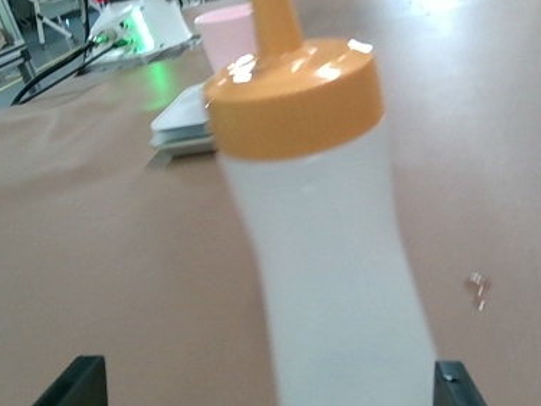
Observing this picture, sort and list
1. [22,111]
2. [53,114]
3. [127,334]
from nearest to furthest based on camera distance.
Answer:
[127,334] < [53,114] < [22,111]

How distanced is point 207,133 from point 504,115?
278mm

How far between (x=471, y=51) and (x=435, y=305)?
0.480m

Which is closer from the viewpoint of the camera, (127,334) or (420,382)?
(420,382)

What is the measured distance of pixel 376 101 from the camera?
0.151 metres

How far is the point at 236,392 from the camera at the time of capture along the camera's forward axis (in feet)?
0.905

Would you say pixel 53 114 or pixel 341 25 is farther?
pixel 341 25

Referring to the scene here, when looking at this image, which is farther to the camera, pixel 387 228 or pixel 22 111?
pixel 22 111

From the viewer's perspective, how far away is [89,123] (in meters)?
0.775

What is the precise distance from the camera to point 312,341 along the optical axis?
179 millimetres

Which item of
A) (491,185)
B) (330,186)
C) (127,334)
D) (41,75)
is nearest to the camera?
(330,186)

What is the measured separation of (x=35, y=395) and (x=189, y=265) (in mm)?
120

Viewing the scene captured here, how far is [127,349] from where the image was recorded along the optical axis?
32.6cm

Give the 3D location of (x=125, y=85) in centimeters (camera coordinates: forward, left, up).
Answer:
(93.2, 23.8, 19.5)

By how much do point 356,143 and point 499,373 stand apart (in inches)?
6.06

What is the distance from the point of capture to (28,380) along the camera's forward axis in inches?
12.71

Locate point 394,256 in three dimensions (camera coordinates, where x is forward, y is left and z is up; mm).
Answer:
(172, -39, -17)

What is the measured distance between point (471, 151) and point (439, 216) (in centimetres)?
9.9

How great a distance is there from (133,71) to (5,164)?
40.7cm

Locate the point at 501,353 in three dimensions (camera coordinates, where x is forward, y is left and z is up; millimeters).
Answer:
(253, -107, -69)

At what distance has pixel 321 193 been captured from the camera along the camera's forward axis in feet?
0.504

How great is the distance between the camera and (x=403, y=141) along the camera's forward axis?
0.481 meters

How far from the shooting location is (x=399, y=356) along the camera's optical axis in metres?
0.182
